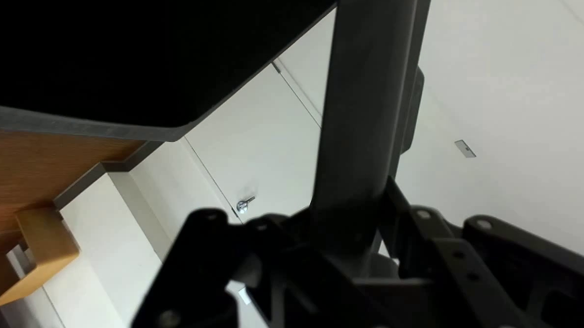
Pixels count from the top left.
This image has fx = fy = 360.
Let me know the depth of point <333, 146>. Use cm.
around 13.7 cm
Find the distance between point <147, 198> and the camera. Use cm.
around 290.3 cm
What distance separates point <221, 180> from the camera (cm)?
around 273.8 cm
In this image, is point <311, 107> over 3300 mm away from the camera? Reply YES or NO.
NO
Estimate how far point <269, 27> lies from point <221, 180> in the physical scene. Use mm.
around 2262 mm
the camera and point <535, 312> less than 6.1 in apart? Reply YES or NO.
YES
